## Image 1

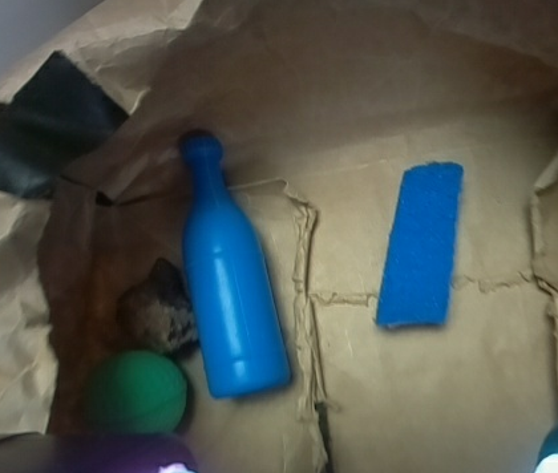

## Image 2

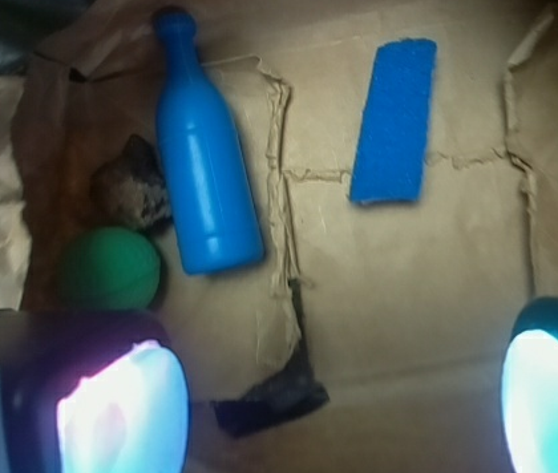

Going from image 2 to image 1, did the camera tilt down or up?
Up
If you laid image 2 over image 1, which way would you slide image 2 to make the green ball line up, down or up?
Down
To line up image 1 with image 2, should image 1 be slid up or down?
Up
